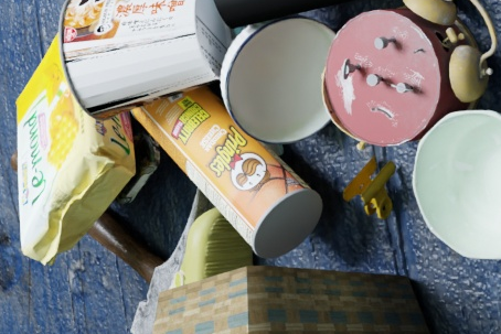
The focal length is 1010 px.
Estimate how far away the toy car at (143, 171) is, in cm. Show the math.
Edge pixels: (147, 133), (121, 205)
Real size across the view ≈ 7.7 cm
Apparent size = sqrt((147 - 121)^2 + (205 - 133)^2) = 77 px
Depth = focal length * real size / apparent size = 1010 * 7.7 / 77 = 101.0 cm
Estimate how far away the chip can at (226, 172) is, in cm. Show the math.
Edge pixels: (163, 96), (296, 247)
Real size across the view ≈ 18.8 cm
Apparent size = sqrt((296 - 163)^2 + (247 - 96)^2) = 201 px
Depth = focal length * real size / apparent size = 1010 * 18.8 / 201 = 94.5 cm
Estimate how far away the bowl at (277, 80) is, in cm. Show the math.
Edge pixels: (277, 20), (277, 144)
Real size across the view ≈ 11.1 cm
Apparent size = 144 - 20 = 124 px
Depth = focal length * real size / apparent size = 1010 * 11.1 / 124 = 90.4 cm
